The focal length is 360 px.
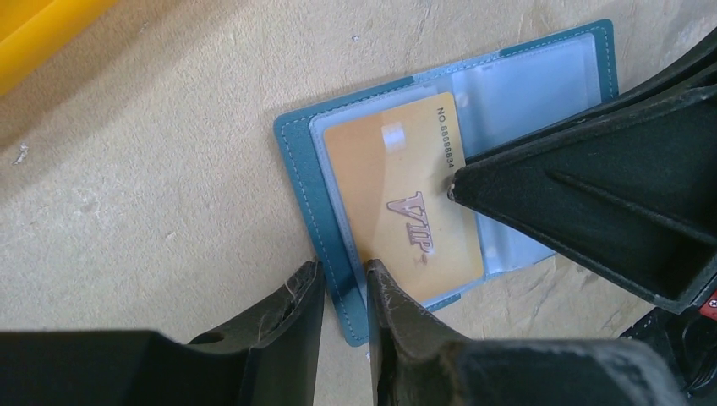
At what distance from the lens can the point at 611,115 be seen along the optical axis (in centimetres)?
11.4

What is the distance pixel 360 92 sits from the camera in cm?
14.1

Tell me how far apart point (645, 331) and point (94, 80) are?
0.32 meters

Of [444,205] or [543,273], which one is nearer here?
[444,205]

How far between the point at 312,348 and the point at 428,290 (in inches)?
2.91

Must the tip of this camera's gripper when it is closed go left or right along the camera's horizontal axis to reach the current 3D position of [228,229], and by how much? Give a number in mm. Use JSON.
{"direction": "left", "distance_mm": 44}

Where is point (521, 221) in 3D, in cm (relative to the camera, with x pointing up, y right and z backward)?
(-0.5, 5.8, -13.2)

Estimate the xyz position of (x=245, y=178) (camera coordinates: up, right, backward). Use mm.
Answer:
(10, -44, -136)

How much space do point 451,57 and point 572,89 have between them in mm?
63

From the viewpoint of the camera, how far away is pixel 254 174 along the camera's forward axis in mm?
136

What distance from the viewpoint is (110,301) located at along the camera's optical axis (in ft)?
0.42

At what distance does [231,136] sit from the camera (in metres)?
0.13

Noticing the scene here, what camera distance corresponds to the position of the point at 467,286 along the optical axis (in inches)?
6.78

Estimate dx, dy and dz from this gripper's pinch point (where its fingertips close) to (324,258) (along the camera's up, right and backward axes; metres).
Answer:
(0.004, -0.009, -0.002)

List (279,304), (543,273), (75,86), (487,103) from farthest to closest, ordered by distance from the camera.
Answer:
(543,273)
(487,103)
(75,86)
(279,304)

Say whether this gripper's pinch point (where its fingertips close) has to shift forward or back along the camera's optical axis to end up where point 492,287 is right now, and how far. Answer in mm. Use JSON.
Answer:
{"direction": "forward", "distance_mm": 38}

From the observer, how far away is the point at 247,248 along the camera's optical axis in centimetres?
14.1

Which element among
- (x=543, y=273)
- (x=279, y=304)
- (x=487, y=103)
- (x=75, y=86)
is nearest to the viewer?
(x=279, y=304)

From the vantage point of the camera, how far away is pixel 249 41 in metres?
0.13

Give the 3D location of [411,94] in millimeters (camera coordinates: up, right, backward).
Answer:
(45, 19, -145)

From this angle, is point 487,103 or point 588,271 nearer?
point 487,103

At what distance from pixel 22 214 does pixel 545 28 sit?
21.6cm

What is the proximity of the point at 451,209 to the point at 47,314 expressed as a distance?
15.5 centimetres

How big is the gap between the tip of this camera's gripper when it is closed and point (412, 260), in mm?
31

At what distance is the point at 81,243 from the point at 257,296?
2.49 inches

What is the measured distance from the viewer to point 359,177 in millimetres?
146
